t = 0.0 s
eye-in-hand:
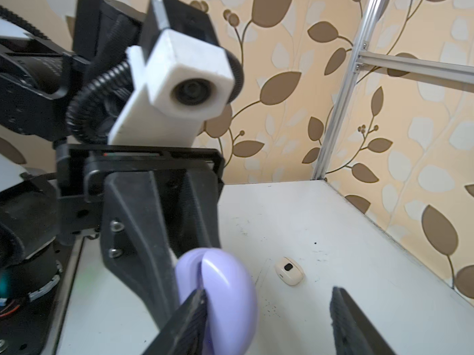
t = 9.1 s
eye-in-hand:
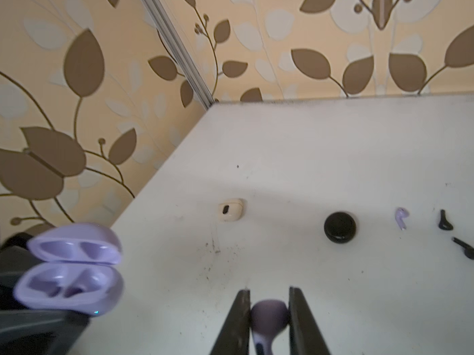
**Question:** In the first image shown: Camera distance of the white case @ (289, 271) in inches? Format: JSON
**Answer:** {"answer_in": 16.4}

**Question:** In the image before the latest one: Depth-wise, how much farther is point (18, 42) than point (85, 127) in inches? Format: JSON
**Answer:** {"answer_in": 2.9}

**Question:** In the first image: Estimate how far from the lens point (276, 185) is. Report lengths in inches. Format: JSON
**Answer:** {"answer_in": 29.0}

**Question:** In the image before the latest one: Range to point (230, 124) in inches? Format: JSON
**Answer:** {"answer_in": 27.1}

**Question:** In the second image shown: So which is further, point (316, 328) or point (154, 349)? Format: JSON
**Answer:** {"answer": "point (154, 349)"}

